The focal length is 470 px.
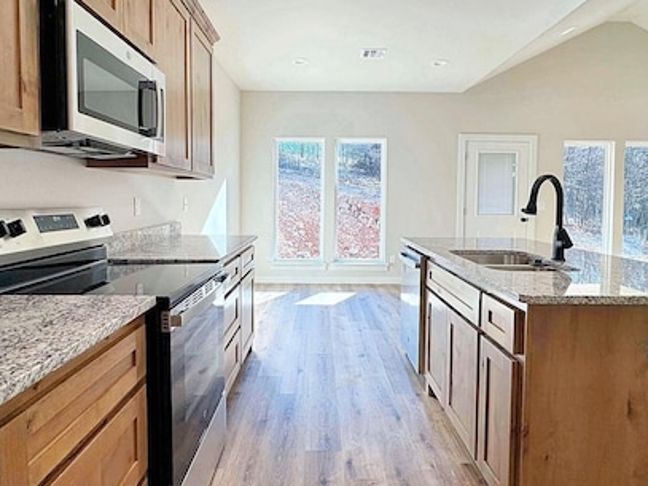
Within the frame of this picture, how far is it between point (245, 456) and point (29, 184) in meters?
1.51

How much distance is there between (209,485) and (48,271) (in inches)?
41.7

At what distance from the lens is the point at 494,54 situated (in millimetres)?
4403

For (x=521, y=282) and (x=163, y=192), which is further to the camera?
(x=163, y=192)

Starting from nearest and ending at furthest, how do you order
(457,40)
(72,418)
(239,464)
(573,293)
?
1. (72,418)
2. (573,293)
3. (239,464)
4. (457,40)

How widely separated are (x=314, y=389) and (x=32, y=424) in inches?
87.7

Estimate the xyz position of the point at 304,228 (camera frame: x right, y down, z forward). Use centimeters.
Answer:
(-27, -21, 638)

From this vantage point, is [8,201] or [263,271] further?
[263,271]

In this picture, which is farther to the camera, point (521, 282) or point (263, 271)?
point (263, 271)

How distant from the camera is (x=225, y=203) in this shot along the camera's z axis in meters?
5.31

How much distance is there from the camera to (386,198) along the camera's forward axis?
6329 millimetres

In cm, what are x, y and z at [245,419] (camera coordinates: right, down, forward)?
(-42, 94, 257)

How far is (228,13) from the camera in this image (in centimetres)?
340

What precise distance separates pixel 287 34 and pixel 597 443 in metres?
3.59

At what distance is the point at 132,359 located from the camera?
130 centimetres

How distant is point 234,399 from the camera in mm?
2798

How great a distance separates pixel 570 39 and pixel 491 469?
611 cm

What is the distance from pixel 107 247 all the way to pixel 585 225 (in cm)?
626

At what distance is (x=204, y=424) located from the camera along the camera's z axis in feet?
6.07

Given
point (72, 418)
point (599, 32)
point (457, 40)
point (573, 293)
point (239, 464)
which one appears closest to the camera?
point (72, 418)

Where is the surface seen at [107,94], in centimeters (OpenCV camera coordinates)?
(-72, -49, 151)

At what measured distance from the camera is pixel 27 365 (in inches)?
32.2

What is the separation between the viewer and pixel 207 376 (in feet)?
6.15
